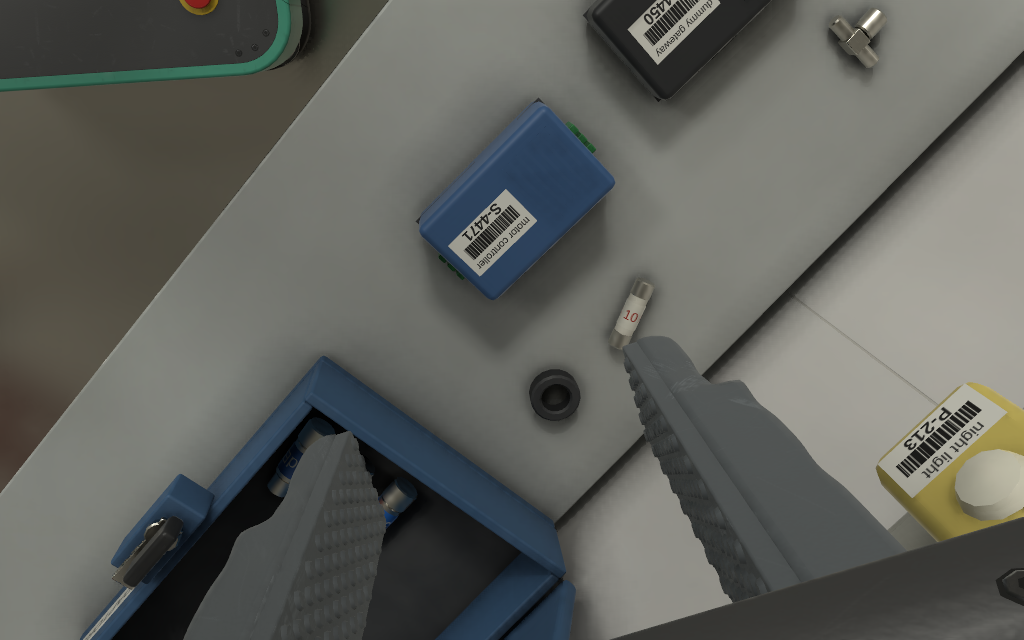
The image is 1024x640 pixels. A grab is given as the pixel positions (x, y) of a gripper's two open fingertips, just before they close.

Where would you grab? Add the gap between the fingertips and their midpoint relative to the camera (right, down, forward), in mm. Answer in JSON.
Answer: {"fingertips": [[515, 404], [590, 379]], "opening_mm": 57, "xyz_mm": [30, 52, 594]}

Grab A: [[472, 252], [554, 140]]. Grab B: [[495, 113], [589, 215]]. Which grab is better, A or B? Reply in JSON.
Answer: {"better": "B", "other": "too_narrow"}

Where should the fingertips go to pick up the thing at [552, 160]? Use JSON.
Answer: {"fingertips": [[462, 147], [559, 244]]}

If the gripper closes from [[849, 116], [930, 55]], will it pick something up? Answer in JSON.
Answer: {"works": false, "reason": "misses"}

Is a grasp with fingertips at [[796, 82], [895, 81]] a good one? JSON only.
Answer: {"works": false, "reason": "misses"}

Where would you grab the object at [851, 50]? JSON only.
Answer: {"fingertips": [[829, 61], [891, 5]]}

